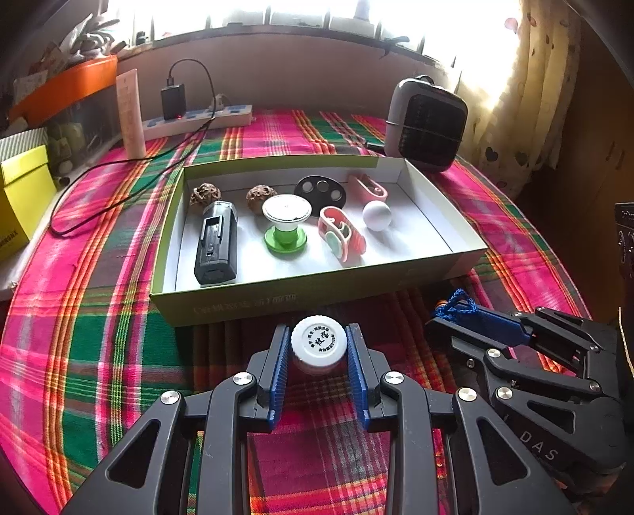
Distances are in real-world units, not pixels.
distance point 193,391 to point 481,202: 406 millimeters
dist point 153,309 to point 449,103: 397 millimeters
point 449,103 observed depth: 239 millimeters
point 481,202 camera depth: 300 millimeters
point 193,391 depth value: 111 millimeters
depth reading for point 153,309: 137 millimeters
range point 340,255 to point 436,224: 122 millimeters
estimated depth of point 436,224: 223 millimeters
